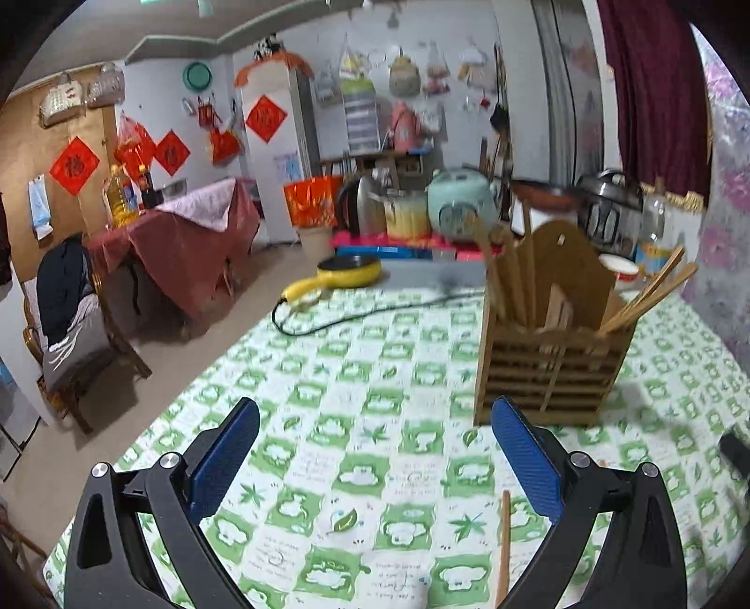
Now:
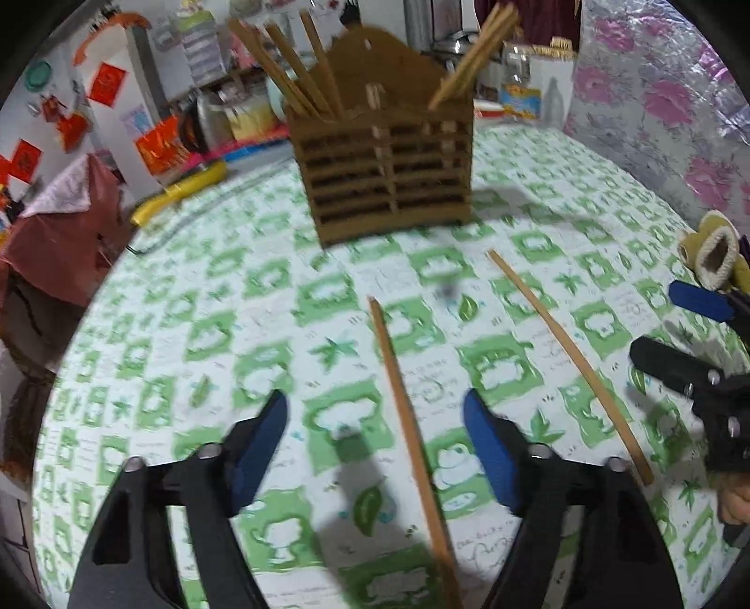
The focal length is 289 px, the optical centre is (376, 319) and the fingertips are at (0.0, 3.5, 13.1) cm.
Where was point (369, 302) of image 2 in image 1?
[503, 491]
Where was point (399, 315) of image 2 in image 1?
[521, 509]
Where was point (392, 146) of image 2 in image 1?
[561, 363]
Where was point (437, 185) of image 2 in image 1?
[581, 397]
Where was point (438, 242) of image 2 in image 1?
[565, 443]
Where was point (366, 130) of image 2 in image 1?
[547, 346]
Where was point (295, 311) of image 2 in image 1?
[443, 481]
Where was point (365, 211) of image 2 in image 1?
[520, 407]
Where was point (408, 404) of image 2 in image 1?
[507, 577]
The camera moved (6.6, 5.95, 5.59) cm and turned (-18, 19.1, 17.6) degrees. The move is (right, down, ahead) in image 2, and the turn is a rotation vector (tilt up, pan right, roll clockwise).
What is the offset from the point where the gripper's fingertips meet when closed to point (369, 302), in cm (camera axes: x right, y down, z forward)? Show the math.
In image 1: (503, 491)
Lens distortion: too large to triangulate
Depth by eye ≈ 20.2 cm
Right of the camera = (x - centre x) · depth / focal length = (369 - 376) · 20.2 / 289 = -0.5 cm
Down from the camera = (y - centre y) · depth / focal length = (302 - 319) · 20.2 / 289 = -1.2 cm
From the fingertips = (right, down, depth) - fingertips = (-0.5, -1.2, 20.2) - (0.0, 3.5, 13.1) = (-0.5, -4.7, 7.1) cm
Would the fingertips close on that exact spot? no
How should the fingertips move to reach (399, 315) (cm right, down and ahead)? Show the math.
In image 1: (521, 509)
Lens distortion: too large to triangulate
Depth by eye ≈ 19.0 cm
Right of the camera = (x - centre x) · depth / focal length = (399 - 376) · 19.0 / 289 = 1.5 cm
Down from the camera = (y - centre y) · depth / focal length = (315 - 319) · 19.0 / 289 = -0.3 cm
From the fingertips = (right, down, depth) - fingertips = (1.5, -0.3, 19.0) - (0.0, 3.5, 13.1) = (1.5, -3.8, 5.9) cm
Would the fingertips close on that exact spot? no
